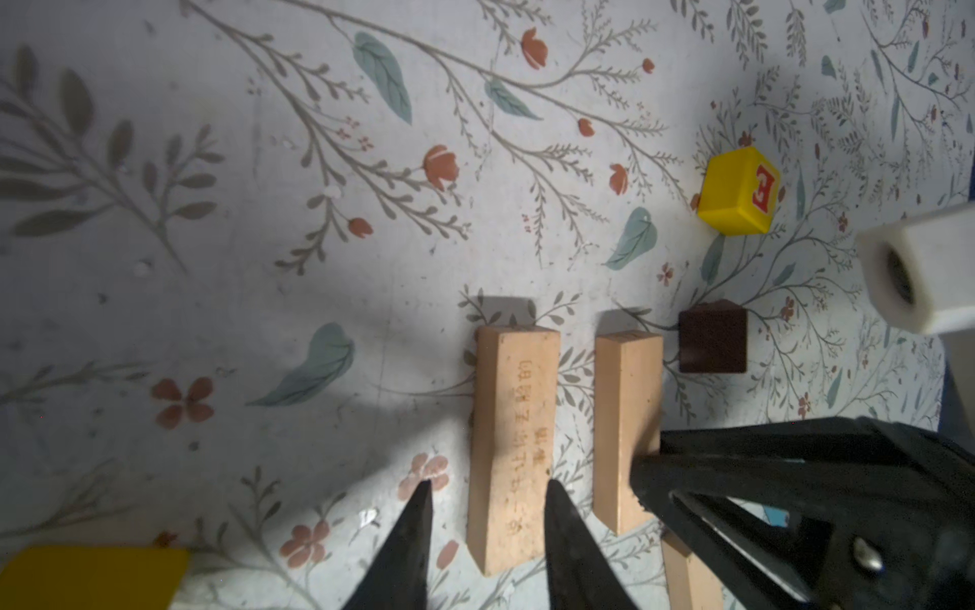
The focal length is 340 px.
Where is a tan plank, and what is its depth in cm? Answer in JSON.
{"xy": [512, 437], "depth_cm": 11.2}
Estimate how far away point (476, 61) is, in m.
0.11
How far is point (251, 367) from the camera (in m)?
0.09
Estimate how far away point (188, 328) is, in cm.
8.2
